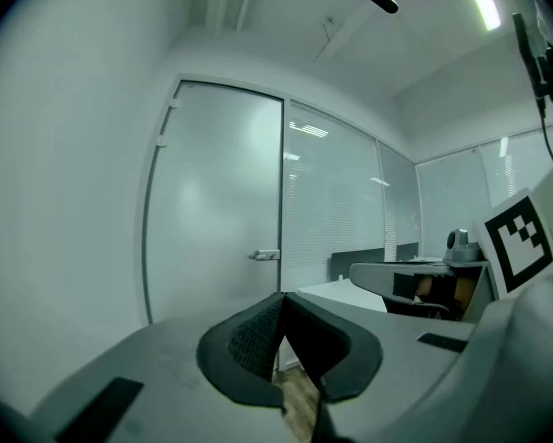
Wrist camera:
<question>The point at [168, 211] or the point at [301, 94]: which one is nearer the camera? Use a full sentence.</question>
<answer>When the point at [168, 211] and the point at [301, 94] are compared by distance to the camera, the closer is the point at [168, 211].</answer>
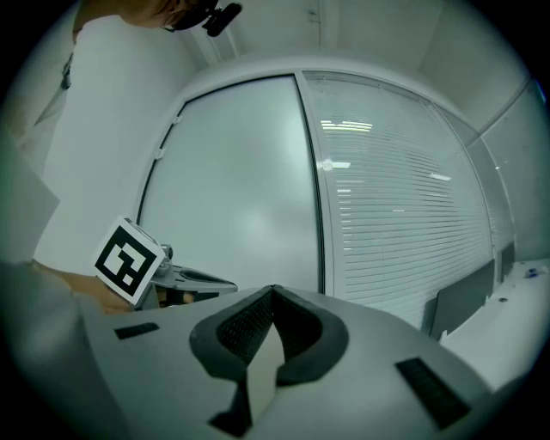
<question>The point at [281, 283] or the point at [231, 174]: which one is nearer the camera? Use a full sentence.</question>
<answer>When the point at [281, 283] and the point at [231, 174] are compared by distance to the camera, the closer is the point at [281, 283].</answer>
